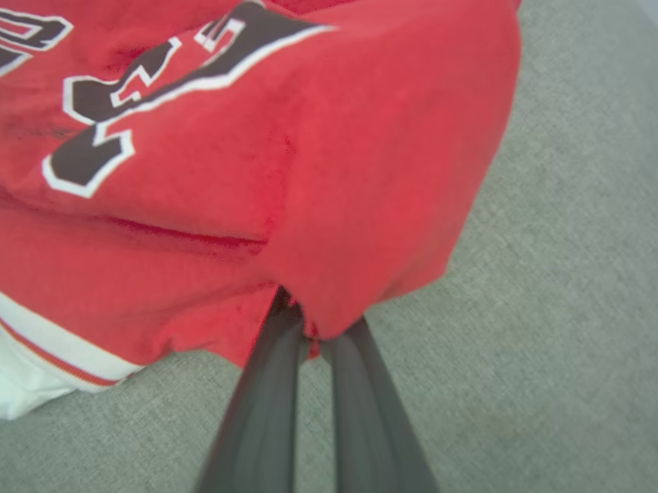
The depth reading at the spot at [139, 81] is 4.7 in.
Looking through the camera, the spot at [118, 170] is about 3.0 in away.
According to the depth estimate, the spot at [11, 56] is 4.6 in from the camera.
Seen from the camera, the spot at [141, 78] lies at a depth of 4.7 in.
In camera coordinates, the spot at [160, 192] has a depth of 3.2 in.
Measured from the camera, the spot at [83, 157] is 3.2 in away.
